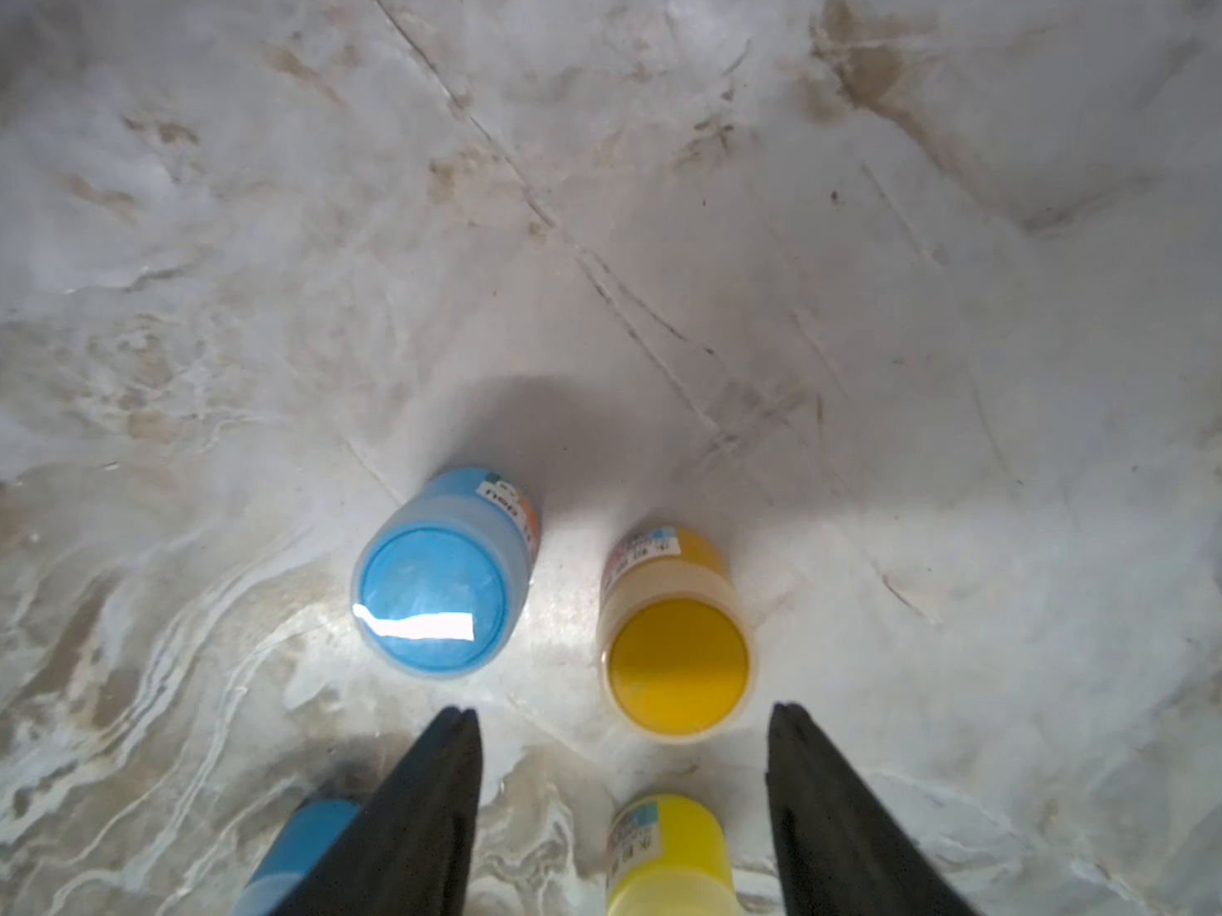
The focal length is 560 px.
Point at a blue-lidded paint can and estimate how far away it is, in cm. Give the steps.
Location: (435, 594)
Endpoints: (384, 525), (519, 619)
Apparent span = sqrt((519 - 384)**2 + (619 - 525)**2) = 165 px
Real span ~ 3.2 cm
Depth = focal length * real span / apparent span = 560 * 3.2 / 165 = 10.9 cm
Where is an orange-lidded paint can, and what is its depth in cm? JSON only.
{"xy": [676, 663], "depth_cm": 11.5}
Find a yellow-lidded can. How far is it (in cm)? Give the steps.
Location: (667, 856)
Endpoints: (609, 854), (728, 854)
Apparent span = 728 - 609 = 119 px
Real span ~ 3.1 cm
Depth = focal length * real span / apparent span = 560 * 3.1 / 119 = 14.6 cm
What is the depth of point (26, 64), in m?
0.121
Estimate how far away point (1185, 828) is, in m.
0.163
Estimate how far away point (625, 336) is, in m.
0.135
